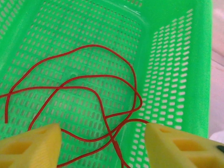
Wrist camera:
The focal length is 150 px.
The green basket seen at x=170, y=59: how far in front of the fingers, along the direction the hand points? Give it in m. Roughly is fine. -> 0.12 metres
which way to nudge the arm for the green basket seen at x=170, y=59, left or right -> right
